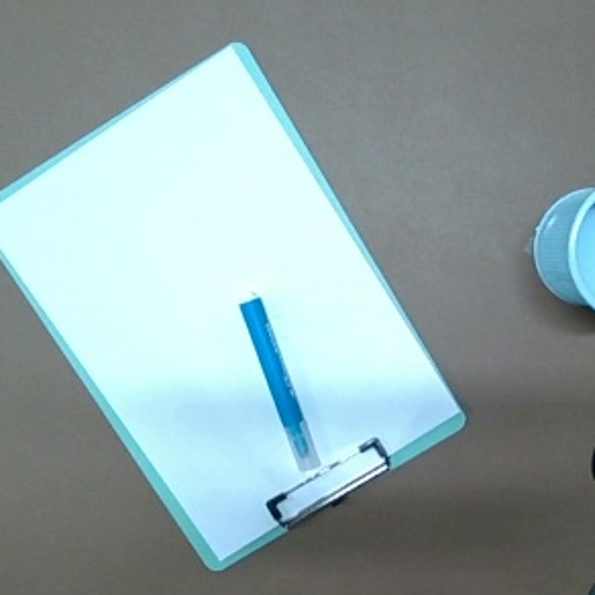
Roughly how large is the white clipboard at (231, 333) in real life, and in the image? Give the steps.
Real size ≈ 30.6 cm
Edge pixels: (106, 124), (332, 502)
Apparent size = √((332 - 106)² + (502 - 124)²) = 440 px
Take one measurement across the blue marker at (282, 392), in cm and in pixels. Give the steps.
Real size ≈ 12.9 cm
Edge pixels: (249, 300), (310, 468)
Apparent size = √((310 - 249)² + (468 - 300)²) = 179 px
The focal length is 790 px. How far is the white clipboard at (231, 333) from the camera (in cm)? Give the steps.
Depth = focal length · real size / apparent size = 790 · 30.6 / 440 = 54.9 cm
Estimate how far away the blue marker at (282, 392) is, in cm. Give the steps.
Depth = focal length · real size / apparent size = 790 · 12.9 / 179 = 56.9 cm
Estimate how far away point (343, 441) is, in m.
0.573
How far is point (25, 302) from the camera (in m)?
0.555
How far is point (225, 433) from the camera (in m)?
0.571
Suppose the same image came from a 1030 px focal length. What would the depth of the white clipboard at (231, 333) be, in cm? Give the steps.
Depth = focal length · real size / apparent size = 1030 · 30.6 / 440 = 71.6 cm
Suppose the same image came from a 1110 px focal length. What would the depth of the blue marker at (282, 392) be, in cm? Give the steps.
Depth = focal length · real size / apparent size = 1110 · 12.9 / 179 = 80.0 cm
